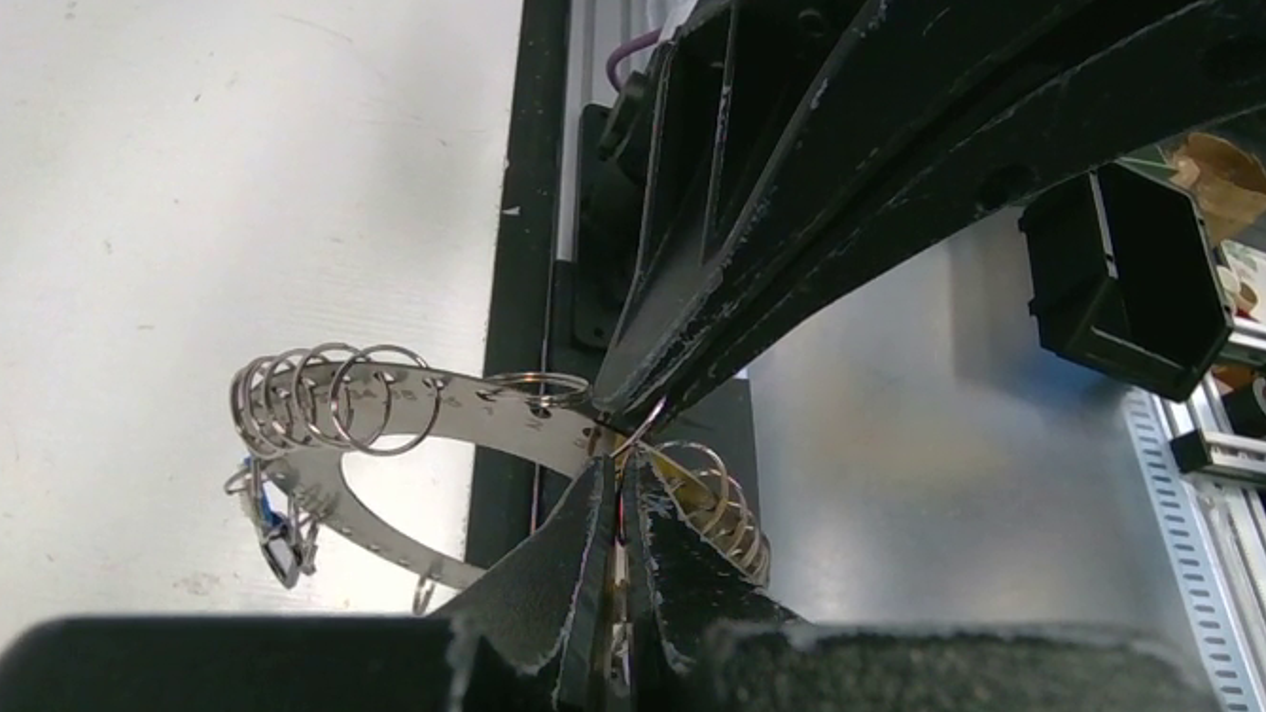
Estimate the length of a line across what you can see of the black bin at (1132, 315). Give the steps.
True span ~ 14.5 cm
Opposite edges: (1036, 315), (1212, 262)
Apparent span = sqrt((1212 - 1036)**2 + (315 - 262)**2) = 184 px
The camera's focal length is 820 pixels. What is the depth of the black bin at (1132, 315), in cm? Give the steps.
Depth = focal length * true span / apparent span = 820 * 14.5 / 184 = 64.6 cm
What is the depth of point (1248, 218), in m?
2.200
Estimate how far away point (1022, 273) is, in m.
0.672
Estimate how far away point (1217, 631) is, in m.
0.565
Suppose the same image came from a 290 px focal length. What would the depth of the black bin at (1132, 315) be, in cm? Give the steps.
Depth = focal length * true span / apparent span = 290 * 14.5 / 184 = 22.9 cm
